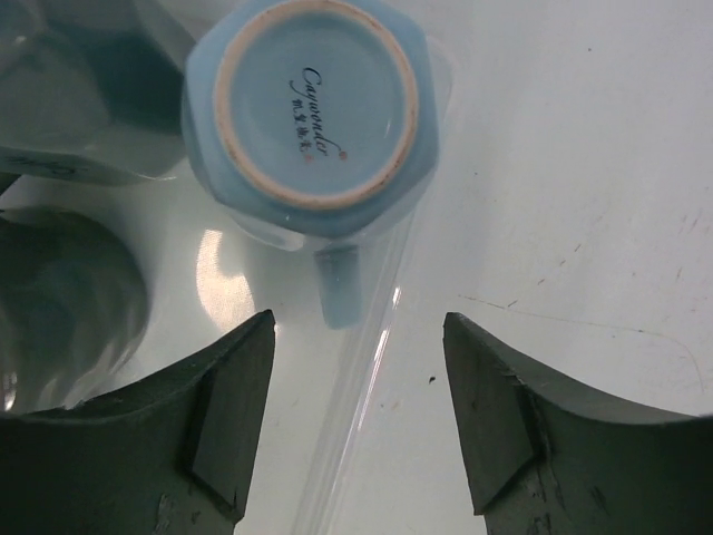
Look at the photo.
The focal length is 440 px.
Question: Along the line the hand is pointing, how far ahead of the fingertips does the light blue mug located at (310, 123) lie? [millimetres] A rough figure will do.
Answer: 14

Question: Would you need to slide right to line up with the light blue mug located at (310, 123)?
Answer: No

